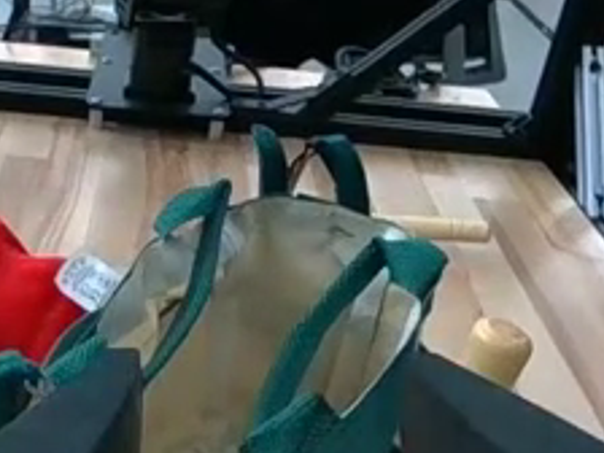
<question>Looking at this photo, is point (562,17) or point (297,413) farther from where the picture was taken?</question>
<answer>point (562,17)</answer>
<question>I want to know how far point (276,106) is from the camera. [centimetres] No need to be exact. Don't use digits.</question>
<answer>eighty centimetres</answer>
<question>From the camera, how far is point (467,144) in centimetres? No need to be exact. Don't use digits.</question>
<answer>eighty-four centimetres</answer>
